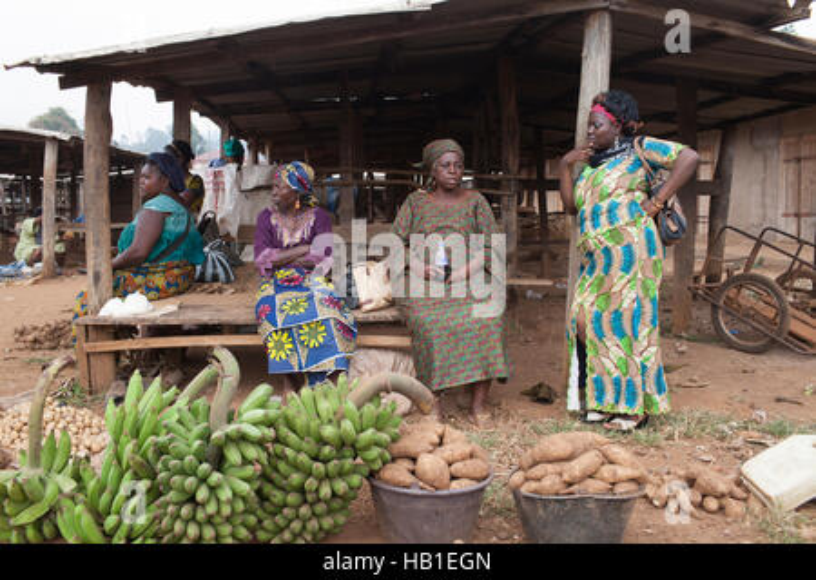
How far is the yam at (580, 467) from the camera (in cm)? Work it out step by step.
Endpoints: (562, 478), (602, 455)
Real span ~ 16.6 cm
Apparent span = sqrt((602 - 562)**2 + (478 - 455)**2) = 46 px
Focal length ~ 610 px
Distance = focal length * real span / apparent span = 610 * 16.6 / 46 = 220.1 cm
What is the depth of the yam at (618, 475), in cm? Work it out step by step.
Endpoints: (595, 472), (643, 477)
Real span ~ 16.9 cm
Apparent span = sqrt((643 - 595)**2 + (477 - 472)**2) = 48 px
Distance = focal length * real span / apparent span = 610 * 16.9 / 48 = 214.8 cm
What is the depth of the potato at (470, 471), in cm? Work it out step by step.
Endpoints: (450, 471), (490, 468)
Real span ~ 14.5 cm
Apparent span = sqrt((490 - 450)**2 + (471 - 468)**2) = 40 px
Distance = focal length * real span / apparent span = 610 * 14.5 / 40 = 221.1 cm
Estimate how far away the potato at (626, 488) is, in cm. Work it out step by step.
Endpoints: (612, 488), (640, 486)
Real span ~ 9.6 cm
Apparent span = sqrt((640 - 612)**2 + (488 - 486)**2) = 28 px
Distance = focal length * real span / apparent span = 610 * 9.6 / 28 = 209.1 cm
